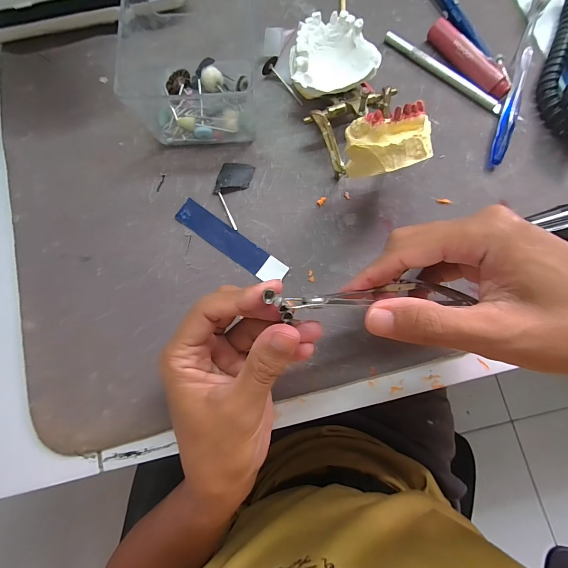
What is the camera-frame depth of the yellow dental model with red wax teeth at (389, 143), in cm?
19.4
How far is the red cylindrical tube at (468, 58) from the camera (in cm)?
26.9
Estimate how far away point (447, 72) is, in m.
0.270
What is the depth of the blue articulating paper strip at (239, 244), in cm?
25.2
